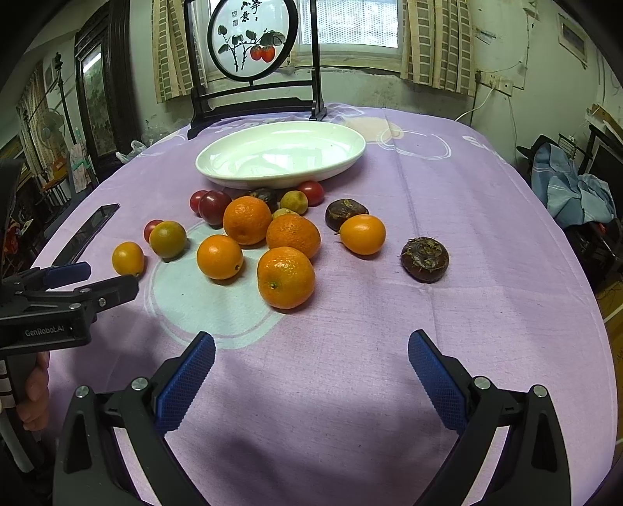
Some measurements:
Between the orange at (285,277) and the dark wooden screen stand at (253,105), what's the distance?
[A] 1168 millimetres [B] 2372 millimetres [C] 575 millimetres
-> C
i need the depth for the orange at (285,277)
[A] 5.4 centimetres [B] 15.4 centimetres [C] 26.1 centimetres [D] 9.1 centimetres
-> B
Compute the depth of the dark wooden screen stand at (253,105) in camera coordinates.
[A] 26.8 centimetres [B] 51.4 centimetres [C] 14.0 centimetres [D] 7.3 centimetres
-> B
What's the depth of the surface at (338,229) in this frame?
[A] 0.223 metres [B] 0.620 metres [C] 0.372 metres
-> A
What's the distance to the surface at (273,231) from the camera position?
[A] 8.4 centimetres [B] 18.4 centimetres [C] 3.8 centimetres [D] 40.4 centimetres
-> B
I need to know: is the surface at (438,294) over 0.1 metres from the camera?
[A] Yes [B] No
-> A
